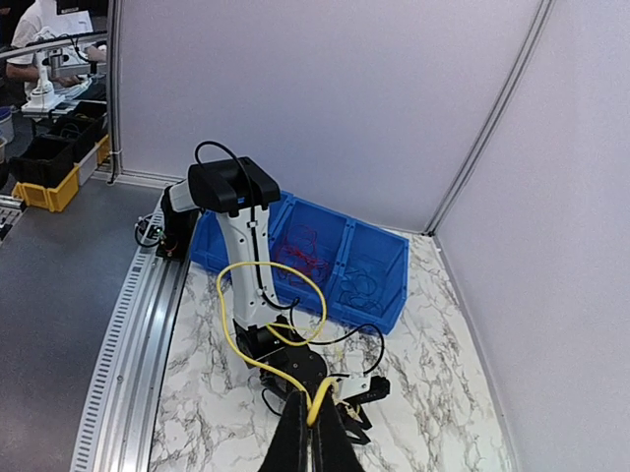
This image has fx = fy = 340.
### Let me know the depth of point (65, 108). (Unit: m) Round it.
I'd estimate 1.10m.

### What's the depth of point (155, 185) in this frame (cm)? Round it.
90cm from the camera.

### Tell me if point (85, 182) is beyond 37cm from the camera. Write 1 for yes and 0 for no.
1

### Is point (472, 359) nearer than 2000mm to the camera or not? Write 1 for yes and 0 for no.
1

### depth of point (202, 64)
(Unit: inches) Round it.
About 29in from the camera.

